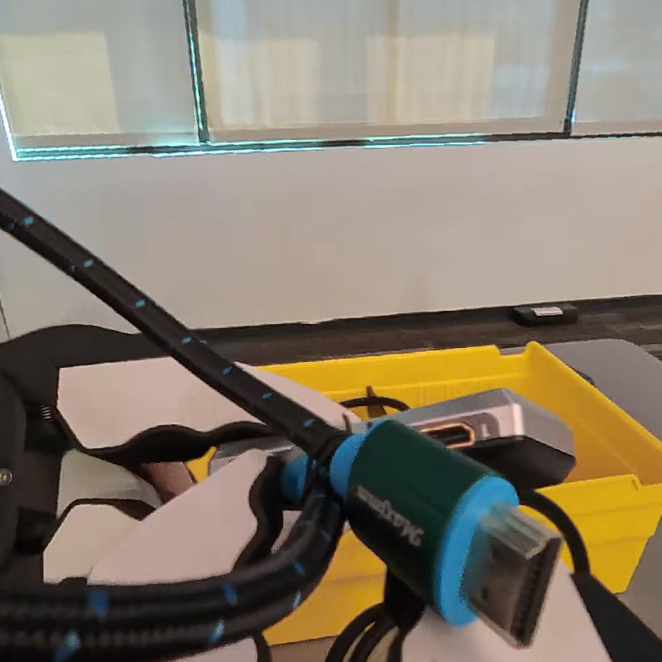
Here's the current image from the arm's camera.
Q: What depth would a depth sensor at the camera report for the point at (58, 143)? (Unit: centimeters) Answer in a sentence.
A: It's about 279.5 cm away.
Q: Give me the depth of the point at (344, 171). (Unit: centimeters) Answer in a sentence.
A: The point at (344, 171) sits about 297.8 cm away.
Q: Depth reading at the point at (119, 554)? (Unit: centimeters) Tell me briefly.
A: Looks like 9.4 cm.
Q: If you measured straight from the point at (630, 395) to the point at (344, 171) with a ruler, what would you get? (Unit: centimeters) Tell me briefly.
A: 238.2 cm
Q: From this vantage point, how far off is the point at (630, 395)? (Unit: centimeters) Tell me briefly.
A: 70.5 cm.
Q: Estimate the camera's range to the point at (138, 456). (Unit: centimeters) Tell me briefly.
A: Around 20.2 cm.
